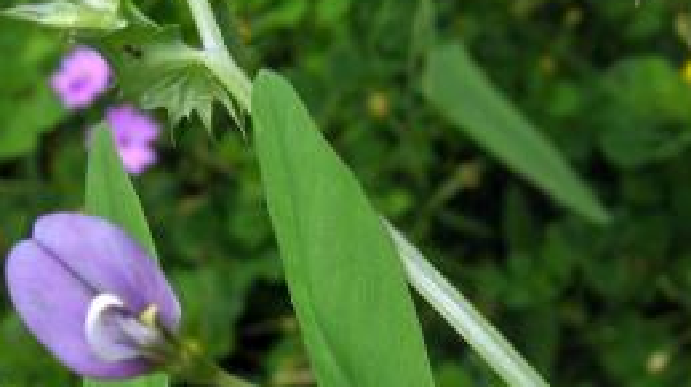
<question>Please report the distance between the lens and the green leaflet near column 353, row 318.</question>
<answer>~25 cm</answer>
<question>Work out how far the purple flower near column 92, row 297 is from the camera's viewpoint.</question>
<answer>~24 cm</answer>
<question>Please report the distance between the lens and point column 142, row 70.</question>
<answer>~26 cm</answer>
